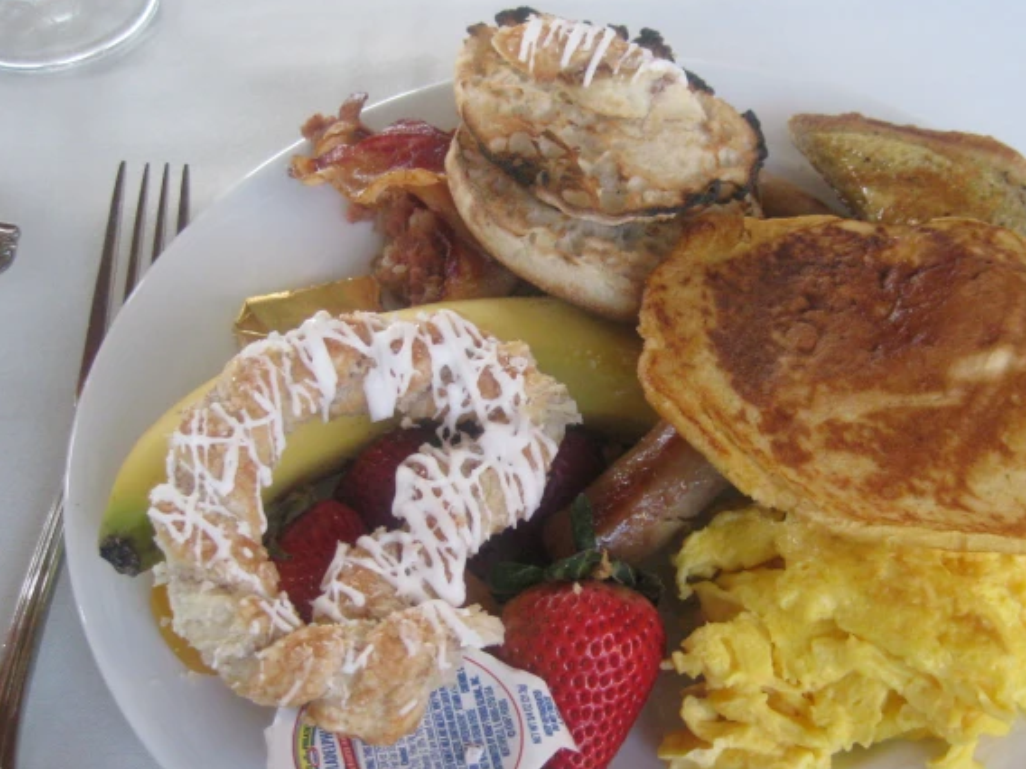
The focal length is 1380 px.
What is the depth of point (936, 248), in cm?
32.6
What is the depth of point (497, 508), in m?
0.29
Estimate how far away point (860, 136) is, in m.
0.36
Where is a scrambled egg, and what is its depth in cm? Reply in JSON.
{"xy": [882, 648], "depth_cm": 30.3}
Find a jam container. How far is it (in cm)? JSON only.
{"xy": [421, 764], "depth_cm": 27.2}
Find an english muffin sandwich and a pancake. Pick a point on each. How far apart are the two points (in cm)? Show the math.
English muffin sandwich: pixel (591, 154), depth: about 32.9 cm
Pancake: pixel (900, 379), depth: about 30.5 cm
Difference across the image: about 8.8 cm
Depth difference = 32.9 - 30.5 = 2.4 cm
Total distance = sqrt(difference across the image^2 + depth difference^2) = sqrt(8.8^2 + 2.4^2) = 9.1 cm
